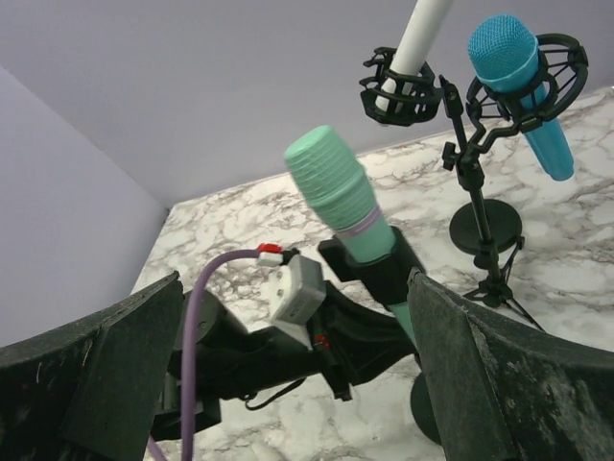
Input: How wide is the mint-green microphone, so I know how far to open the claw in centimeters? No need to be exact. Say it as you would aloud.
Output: four centimetres
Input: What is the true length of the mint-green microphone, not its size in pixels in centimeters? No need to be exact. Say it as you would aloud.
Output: ten centimetres
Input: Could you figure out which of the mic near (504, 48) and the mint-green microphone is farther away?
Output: the mic
